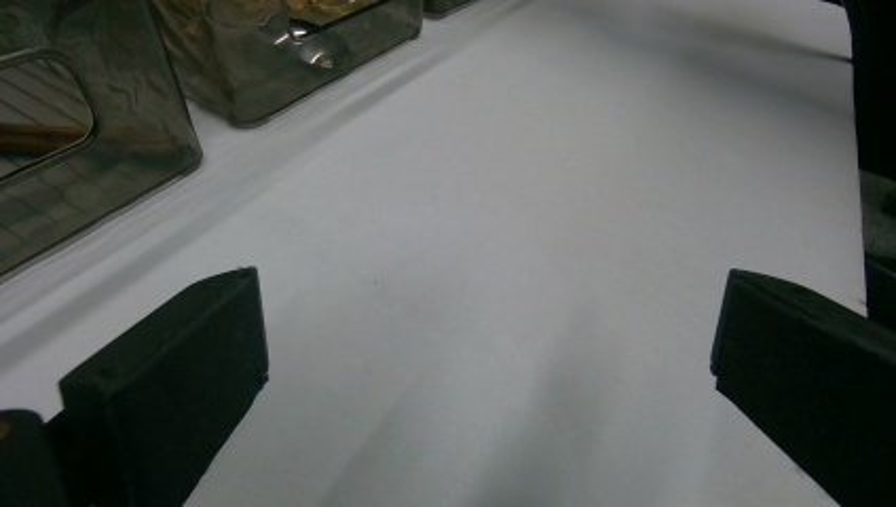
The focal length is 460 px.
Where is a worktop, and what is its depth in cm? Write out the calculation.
Position in the image: (548, 212)
Endpoints: (58, 253), (861, 253)
Size in pixels = 861 - 58 = 803 px
Real size ≈ 32.6 cm
Distance from the camera = focal length × real size / size in pixels = 460 × 32.6 / 803 = 18.7 cm
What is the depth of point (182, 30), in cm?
19.0
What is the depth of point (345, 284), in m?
0.165
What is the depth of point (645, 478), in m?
0.131
